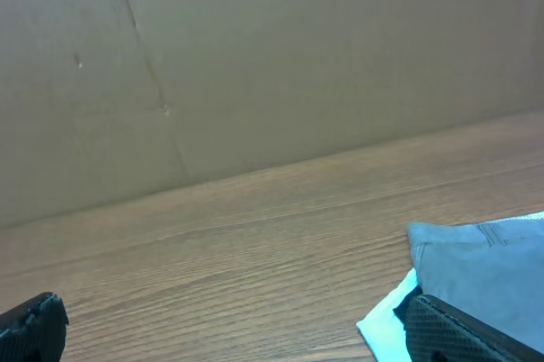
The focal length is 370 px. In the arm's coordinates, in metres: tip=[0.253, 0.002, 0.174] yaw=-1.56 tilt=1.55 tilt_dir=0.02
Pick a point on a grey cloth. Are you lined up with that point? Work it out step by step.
Grey cloth: pixel (509, 269)
Going straight down, the gripper lands: below the image
Offset right in the image ~ 0.199 m
Offset up in the image ~ 0.178 m
Image right, in the arm's axes = (cos(yaw), sin(yaw)) = (cos(-1.56), sin(-1.56)) = (0.011, -1.000)
Image up, in the arm's axes = (-sin(yaw), cos(yaw)) = (1.000, 0.011)
Move = offset right * image right + offset up * image up = 0.199 * (0.011, -1.000) + 0.178 * (1.000, 0.011) = (0.180, -0.197) m
Target = tip + move = (0.253, 0.002) + (0.180, -0.197) = (0.433, -0.195) m
Length of the move = sqrt(0.180**2 + (-0.197)**2) = 0.267 m
Lined up (within 0.02 m)? 0.267 >= 0.02, so no
